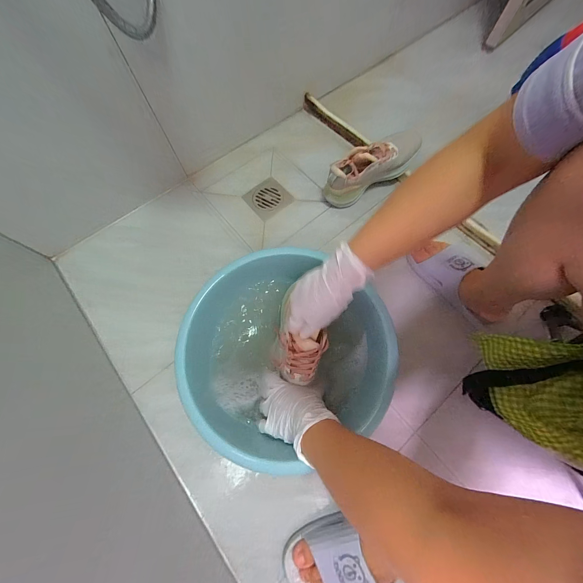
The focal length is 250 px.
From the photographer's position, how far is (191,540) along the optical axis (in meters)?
0.40

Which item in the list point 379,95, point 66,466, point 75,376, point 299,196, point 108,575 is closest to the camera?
point 108,575

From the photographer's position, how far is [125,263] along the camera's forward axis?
562 millimetres

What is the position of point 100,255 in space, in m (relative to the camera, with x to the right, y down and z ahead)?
(-0.432, -0.081, 0.567)

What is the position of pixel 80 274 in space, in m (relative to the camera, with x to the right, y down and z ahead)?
(-0.477, -0.039, 0.565)

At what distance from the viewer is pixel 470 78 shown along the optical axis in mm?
975

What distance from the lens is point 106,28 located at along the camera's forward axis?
38.3cm

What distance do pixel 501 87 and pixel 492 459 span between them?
55.57 inches

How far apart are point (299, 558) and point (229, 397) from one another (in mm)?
259

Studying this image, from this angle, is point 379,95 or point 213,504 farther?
point 379,95

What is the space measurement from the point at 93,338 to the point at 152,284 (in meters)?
0.16

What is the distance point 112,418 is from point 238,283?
1.120 feet

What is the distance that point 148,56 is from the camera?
0.43 metres

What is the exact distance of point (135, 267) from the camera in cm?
56.3

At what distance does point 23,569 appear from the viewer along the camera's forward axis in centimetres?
30.8

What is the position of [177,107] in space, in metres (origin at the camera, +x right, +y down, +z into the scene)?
(-0.256, -0.413, 0.562)

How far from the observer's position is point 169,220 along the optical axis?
0.62 meters

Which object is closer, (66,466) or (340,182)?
(66,466)

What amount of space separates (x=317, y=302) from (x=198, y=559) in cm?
43.7

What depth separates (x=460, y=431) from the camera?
0.46m

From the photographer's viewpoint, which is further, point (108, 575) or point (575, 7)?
point (575, 7)

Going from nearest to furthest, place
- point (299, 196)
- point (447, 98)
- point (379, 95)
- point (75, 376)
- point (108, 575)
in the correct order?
point (108, 575) → point (75, 376) → point (299, 196) → point (379, 95) → point (447, 98)

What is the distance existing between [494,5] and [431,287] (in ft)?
3.76
